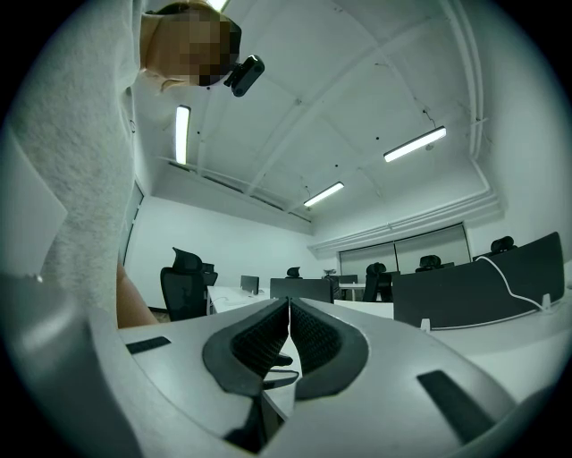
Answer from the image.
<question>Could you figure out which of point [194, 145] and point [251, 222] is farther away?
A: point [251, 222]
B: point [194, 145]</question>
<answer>A</answer>
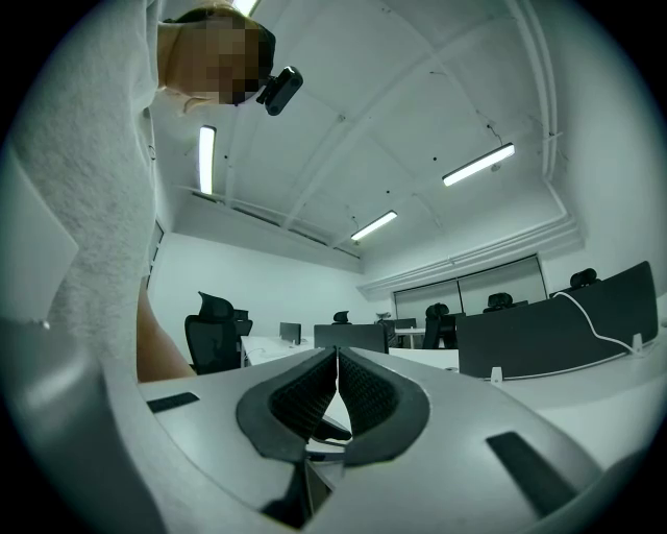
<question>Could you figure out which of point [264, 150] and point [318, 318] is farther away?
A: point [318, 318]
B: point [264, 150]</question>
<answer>A</answer>
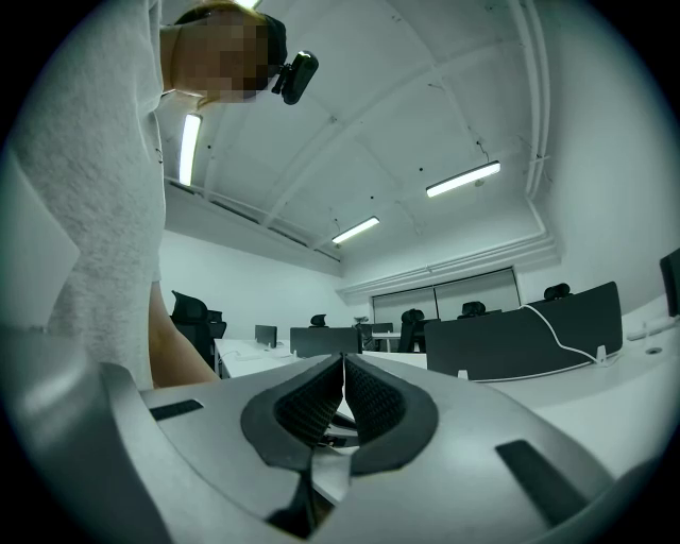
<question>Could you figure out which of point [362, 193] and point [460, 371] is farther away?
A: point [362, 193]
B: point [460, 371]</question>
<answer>A</answer>
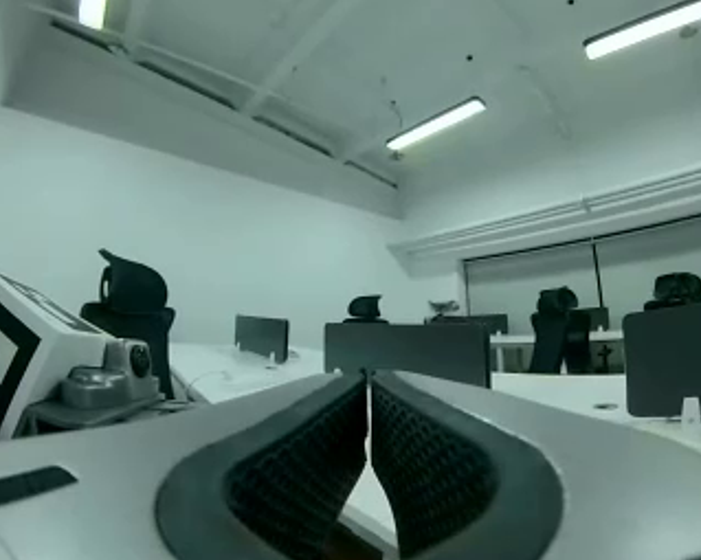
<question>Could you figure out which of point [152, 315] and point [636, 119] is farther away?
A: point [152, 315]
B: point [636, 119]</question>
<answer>B</answer>
